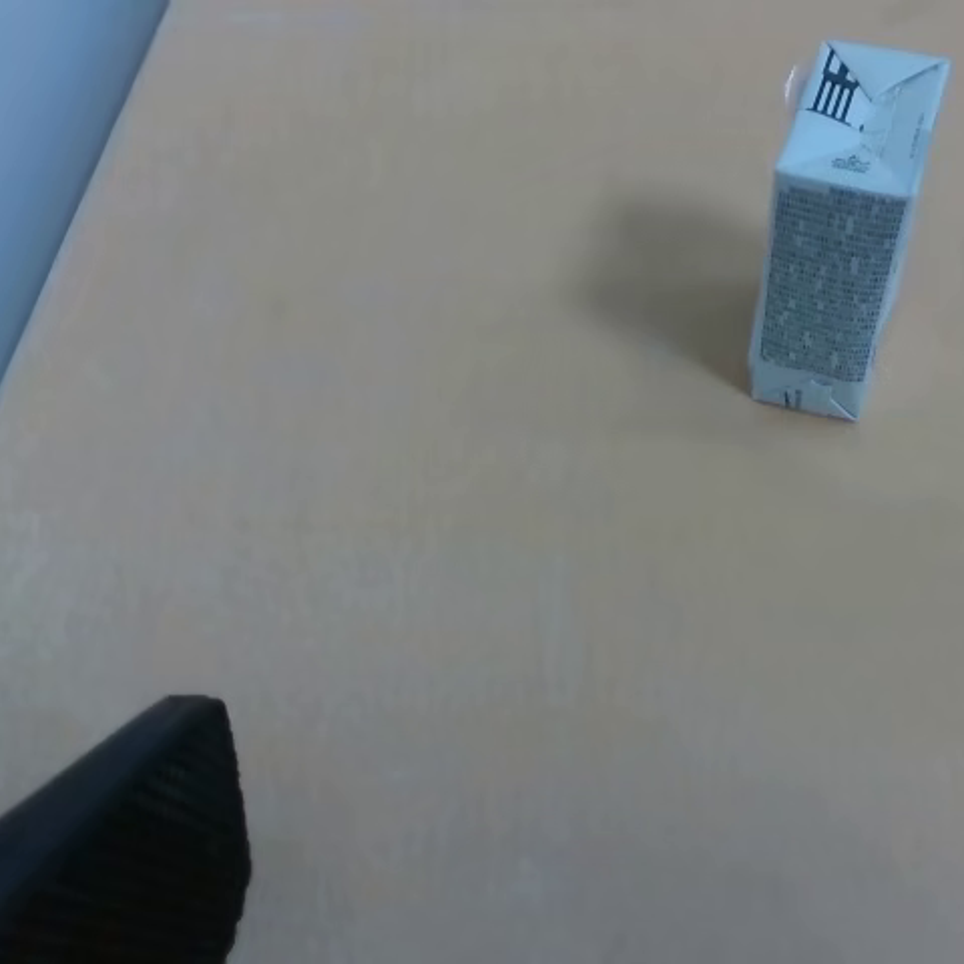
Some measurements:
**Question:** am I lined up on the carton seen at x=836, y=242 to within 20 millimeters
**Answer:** No.

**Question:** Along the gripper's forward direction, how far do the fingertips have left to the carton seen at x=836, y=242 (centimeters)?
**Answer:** 26.8

